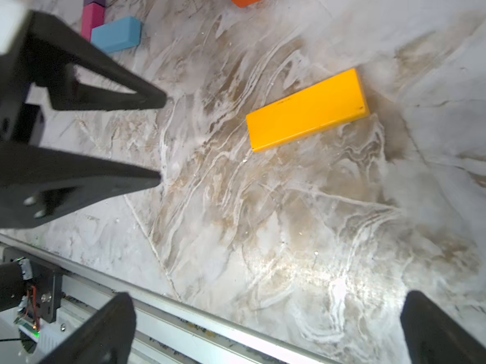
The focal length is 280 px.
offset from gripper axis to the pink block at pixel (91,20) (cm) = left 23.8 and up 6.8
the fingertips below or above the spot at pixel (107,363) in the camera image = above
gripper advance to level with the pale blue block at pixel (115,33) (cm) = 29.0
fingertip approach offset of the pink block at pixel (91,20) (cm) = 33.1
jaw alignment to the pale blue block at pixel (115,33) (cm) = left 18.8 and up 5.6
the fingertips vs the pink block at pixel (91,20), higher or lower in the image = lower
